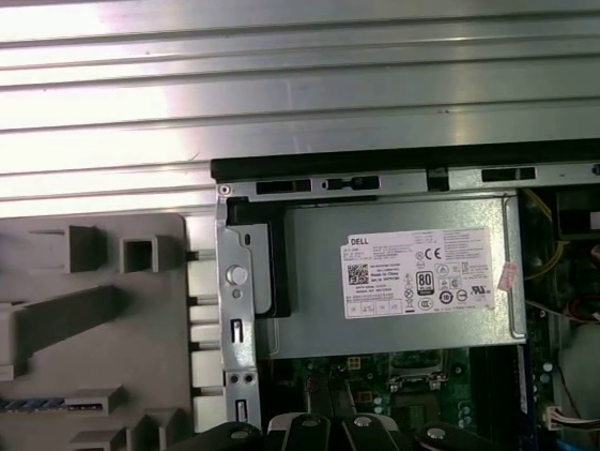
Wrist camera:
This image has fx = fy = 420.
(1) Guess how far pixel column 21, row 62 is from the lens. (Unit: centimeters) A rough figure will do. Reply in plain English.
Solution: The camera is 38 centimeters from pixel column 21, row 62.
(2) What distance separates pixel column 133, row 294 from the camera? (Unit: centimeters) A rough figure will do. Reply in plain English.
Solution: Maybe 37 centimeters.
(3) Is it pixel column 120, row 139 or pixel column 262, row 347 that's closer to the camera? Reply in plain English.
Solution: Closer: pixel column 262, row 347
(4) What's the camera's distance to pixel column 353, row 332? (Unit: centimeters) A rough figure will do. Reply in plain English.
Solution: About 22 centimeters from the camera.
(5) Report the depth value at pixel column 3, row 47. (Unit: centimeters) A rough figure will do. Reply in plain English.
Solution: Depth: 38 centimeters.
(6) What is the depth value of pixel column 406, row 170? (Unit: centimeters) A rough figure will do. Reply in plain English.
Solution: 21 centimeters.
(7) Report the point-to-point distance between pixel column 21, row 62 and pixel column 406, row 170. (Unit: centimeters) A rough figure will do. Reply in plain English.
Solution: approx 37 centimeters
